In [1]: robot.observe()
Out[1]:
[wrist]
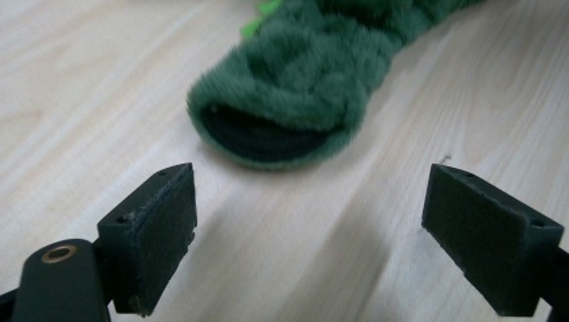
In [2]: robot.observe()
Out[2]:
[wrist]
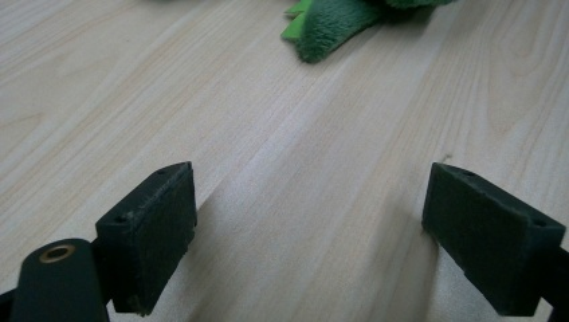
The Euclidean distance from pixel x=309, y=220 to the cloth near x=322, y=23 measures 0.089 metres.
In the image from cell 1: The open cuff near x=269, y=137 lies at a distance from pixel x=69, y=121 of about 0.090 metres.
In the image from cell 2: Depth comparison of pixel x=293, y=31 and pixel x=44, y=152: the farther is pixel x=293, y=31.
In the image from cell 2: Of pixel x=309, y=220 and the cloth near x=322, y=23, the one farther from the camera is the cloth near x=322, y=23.
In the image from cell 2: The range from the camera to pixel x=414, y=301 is 0.092 metres.
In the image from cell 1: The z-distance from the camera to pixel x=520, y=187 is 0.131 metres.
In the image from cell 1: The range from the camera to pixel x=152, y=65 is 0.141 metres.
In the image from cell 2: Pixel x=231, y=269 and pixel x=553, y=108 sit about 0.152 metres from each other.
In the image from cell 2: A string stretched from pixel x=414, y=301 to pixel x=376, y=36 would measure 0.122 metres.
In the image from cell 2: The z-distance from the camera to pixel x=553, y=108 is 0.127 metres.
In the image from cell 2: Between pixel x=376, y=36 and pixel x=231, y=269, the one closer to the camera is pixel x=231, y=269.
